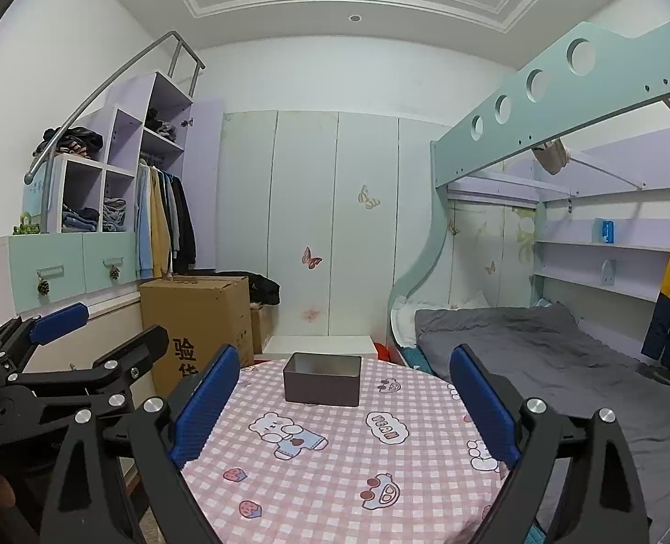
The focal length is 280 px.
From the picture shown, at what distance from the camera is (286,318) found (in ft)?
5.832

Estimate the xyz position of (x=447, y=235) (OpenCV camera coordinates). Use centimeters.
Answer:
(72.3, -23.4, 173.5)

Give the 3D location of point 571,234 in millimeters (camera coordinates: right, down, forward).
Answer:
(1539, -242, 1373)

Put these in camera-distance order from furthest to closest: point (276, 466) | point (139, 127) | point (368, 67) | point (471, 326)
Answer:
point (368, 67), point (471, 326), point (139, 127), point (276, 466)

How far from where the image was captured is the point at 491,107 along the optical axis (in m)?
0.895

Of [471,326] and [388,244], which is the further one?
[388,244]

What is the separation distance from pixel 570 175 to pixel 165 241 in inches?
97.71

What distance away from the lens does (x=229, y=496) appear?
251 millimetres

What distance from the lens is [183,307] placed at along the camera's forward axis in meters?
1.031

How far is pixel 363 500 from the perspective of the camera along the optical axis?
0.262 meters

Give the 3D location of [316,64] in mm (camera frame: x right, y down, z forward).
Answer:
(-143, -1454, 1611)

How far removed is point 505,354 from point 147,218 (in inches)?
70.41

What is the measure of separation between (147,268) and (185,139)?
92.9 centimetres

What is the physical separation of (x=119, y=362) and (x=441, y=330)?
1.509m

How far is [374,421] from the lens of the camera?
1.440 feet

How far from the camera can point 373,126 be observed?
1660mm

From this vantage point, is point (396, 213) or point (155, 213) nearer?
point (155, 213)

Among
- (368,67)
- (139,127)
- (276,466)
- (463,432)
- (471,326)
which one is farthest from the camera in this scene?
(368,67)

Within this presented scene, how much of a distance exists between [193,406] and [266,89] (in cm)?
205.3

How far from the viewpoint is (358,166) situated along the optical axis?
1685 millimetres

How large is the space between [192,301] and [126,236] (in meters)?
0.489

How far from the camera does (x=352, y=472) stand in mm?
315

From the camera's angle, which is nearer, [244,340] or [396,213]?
[244,340]
